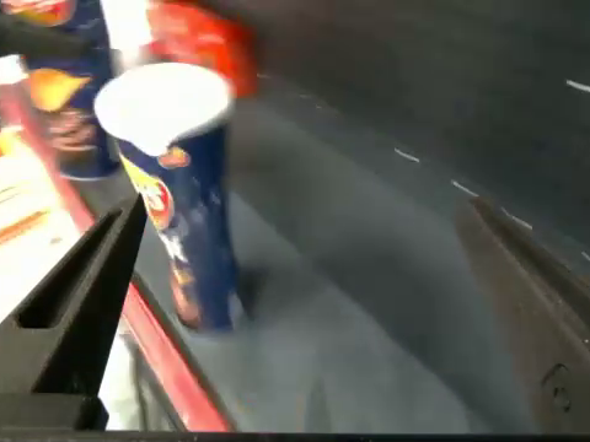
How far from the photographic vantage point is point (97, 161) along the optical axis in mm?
471

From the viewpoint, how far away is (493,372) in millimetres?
333

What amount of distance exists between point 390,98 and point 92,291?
1.324 ft

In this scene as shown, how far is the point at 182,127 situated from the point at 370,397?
0.812 feet

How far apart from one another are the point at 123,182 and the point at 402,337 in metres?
0.367

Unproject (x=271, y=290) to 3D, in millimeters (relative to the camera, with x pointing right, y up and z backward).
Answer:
(-23, -66, -382)

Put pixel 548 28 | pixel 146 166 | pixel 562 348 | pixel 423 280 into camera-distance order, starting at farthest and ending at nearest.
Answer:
pixel 423 280, pixel 548 28, pixel 146 166, pixel 562 348

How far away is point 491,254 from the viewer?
10.6 centimetres

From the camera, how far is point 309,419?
0.300 meters

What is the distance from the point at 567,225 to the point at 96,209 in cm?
47.5

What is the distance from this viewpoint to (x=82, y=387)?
0.079m

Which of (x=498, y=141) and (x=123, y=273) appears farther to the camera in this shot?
(x=498, y=141)

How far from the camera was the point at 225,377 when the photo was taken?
1.046 ft

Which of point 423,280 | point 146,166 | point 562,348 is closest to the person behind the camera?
point 562,348

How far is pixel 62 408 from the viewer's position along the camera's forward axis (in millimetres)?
59

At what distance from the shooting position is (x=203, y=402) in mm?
305

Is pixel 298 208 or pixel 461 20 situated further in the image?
pixel 298 208

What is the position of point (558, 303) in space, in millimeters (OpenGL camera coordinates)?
(54, -17, -85)

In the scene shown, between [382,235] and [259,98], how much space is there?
1.060 feet

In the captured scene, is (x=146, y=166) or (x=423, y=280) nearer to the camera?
(x=146, y=166)

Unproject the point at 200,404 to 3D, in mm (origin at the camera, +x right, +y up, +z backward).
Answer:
(-72, -141, -304)

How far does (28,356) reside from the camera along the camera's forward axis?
6.7cm

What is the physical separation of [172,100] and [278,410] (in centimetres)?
23.4
